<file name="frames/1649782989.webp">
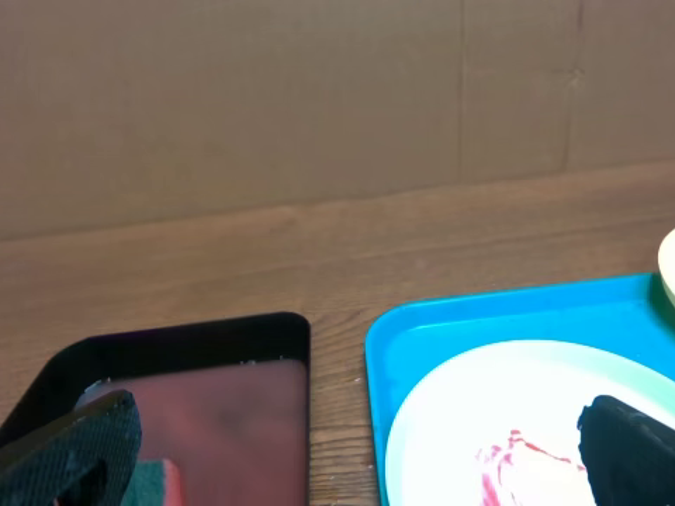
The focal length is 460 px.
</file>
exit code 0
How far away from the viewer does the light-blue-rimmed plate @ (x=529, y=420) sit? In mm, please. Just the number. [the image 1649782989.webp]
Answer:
275
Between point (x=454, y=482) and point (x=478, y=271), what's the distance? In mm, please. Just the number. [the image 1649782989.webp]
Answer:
221
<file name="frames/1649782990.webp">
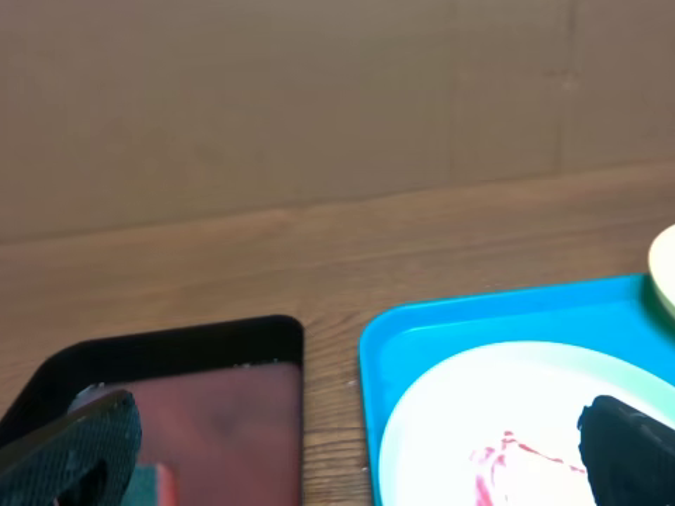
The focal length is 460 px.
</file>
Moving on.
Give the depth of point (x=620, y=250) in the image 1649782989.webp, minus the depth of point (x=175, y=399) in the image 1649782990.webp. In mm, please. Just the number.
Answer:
89
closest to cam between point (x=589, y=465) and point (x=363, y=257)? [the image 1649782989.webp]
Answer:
point (x=589, y=465)
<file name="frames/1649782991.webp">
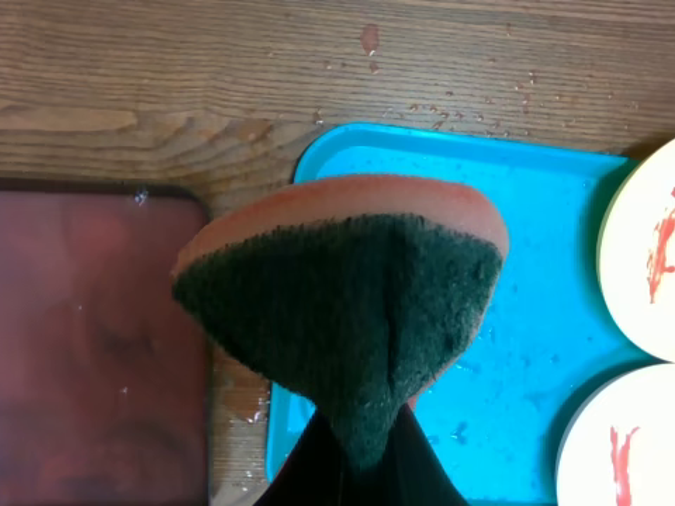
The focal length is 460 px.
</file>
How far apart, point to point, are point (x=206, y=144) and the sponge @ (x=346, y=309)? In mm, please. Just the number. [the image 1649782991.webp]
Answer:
294
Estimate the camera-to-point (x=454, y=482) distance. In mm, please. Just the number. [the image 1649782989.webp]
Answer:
248
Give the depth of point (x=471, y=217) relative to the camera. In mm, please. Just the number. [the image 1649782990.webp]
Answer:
528
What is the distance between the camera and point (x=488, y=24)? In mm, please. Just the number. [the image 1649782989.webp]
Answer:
518
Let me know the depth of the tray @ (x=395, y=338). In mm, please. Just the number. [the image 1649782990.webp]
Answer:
361
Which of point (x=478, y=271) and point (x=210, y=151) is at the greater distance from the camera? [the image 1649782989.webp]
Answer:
point (x=210, y=151)
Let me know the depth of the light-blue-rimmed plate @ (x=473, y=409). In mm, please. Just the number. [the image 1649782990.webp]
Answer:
287
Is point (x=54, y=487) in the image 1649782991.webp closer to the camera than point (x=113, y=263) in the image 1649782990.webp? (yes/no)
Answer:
yes
